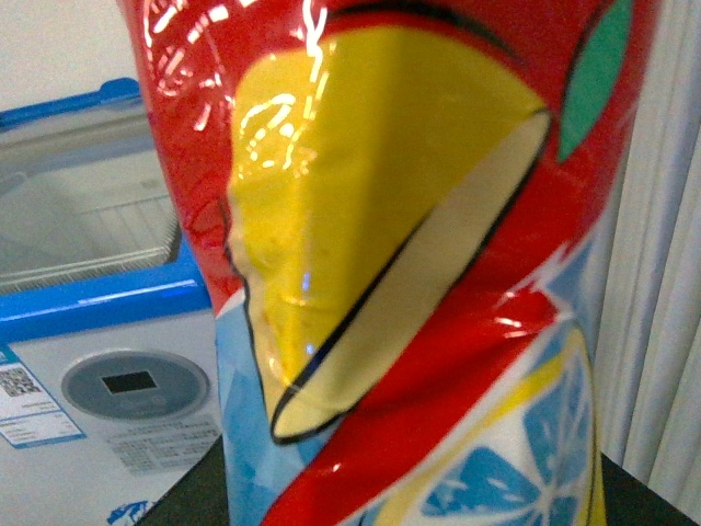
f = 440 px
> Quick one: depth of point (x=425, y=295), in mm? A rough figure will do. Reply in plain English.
Around 66 mm.
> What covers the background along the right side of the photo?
Pale vertical folds, resembling a curtain
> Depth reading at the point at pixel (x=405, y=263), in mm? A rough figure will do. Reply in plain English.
64 mm from the camera.
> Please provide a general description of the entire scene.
A glossy, colourful plastic package with bold cartoon-like shapes fills the centre of the view. Behind it on the left stands a white appliance with a blue-edged transparent top and a control panel on its front. A pale wall and light-coloured vertical folds are visible in the background.
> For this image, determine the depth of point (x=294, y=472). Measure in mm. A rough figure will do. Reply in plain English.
Roughly 65 mm from the viewpoint.
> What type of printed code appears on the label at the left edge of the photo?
A QR code
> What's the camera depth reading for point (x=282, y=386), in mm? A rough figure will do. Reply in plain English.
Looks like 65 mm.
